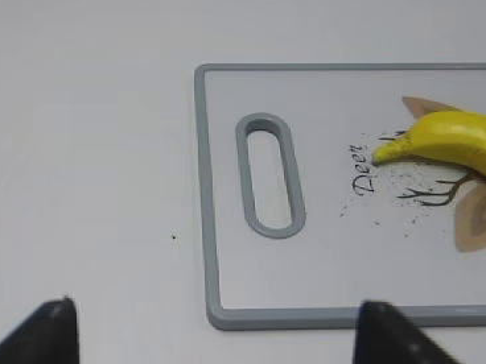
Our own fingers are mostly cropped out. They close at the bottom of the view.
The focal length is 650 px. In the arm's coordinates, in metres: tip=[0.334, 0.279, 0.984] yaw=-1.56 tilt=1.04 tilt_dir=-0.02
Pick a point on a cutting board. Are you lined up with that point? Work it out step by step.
Cutting board: pixel (215, 276)
Going straight down, the gripper lands: below the picture
Offset right in the picture: about 0.015 m
Offset up in the picture: about 0.149 m
Picture right, in the arm's axes = (cos(yaw), sin(yaw)) = (cos(-1.56), sin(-1.56)) = (0.011, -1.000)
Picture up, in the arm's axes = (-sin(yaw), cos(yaw)) = (1.000, 0.011)
Move = offset right * picture right + offset up * picture up = 0.015 * (0.011, -1.000) + 0.149 * (1.000, 0.011) = (0.149, -0.013) m
New position = tip + move = (0.334, 0.279) + (0.149, -0.013) = (0.483, 0.266) m
Distance to move = sqrt(0.149^2 + (-0.013)^2) = 0.150 m
Lined up (within 0.02 m)? 0.150 >= 0.02, so no
